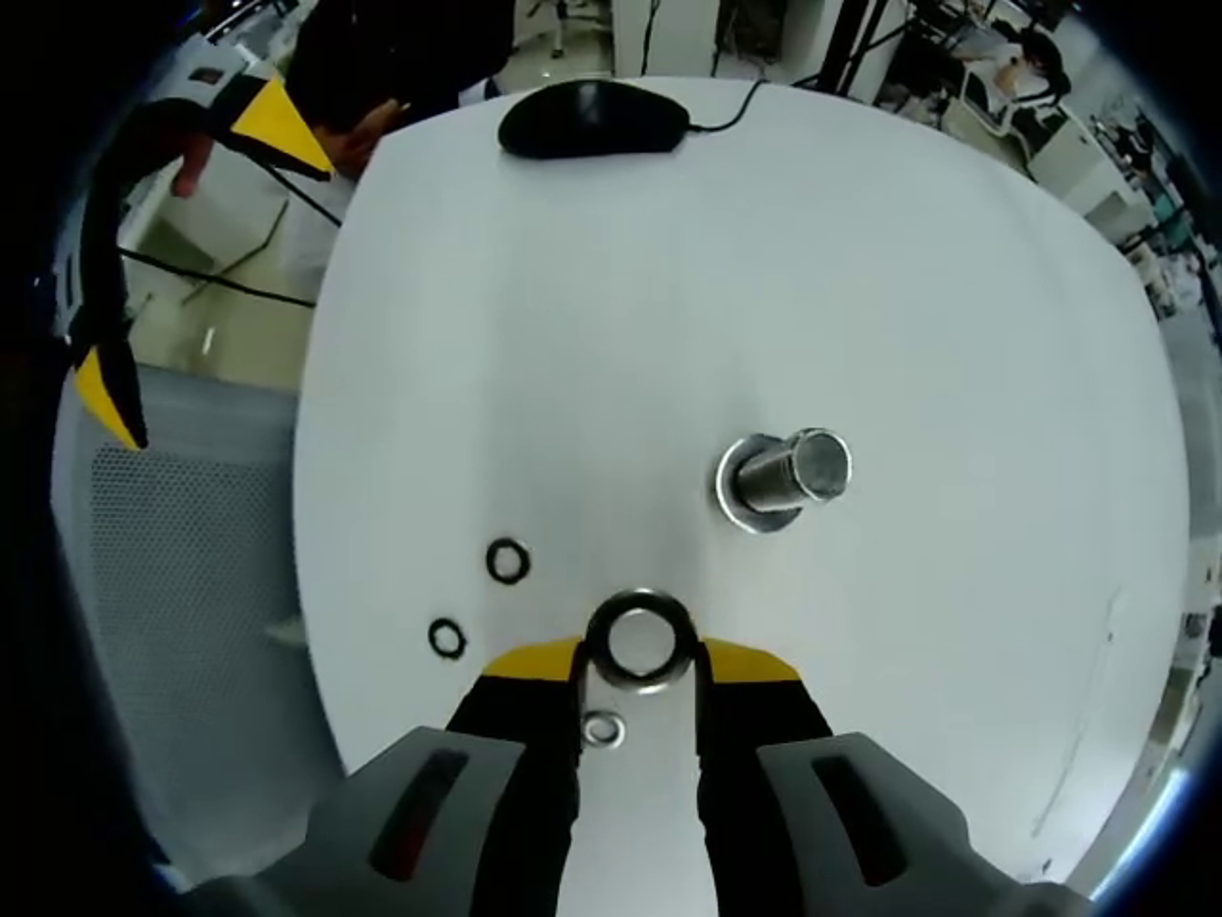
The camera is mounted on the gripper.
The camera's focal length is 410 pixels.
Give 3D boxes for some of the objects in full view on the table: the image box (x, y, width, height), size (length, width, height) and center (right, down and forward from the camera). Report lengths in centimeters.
silver metal cylinder: [733, 430, 119, 84]; [2.0, 1.8, 6.7]; [5.0, 0.7, 12.1] cm

